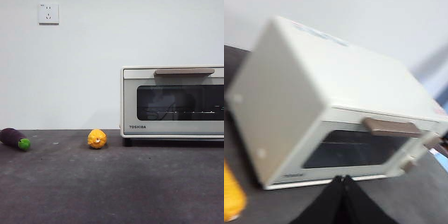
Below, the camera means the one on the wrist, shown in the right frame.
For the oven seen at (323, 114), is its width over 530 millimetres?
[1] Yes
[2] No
[2]

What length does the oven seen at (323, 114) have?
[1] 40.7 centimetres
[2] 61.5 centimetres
[1]

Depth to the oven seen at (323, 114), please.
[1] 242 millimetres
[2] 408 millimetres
[2]

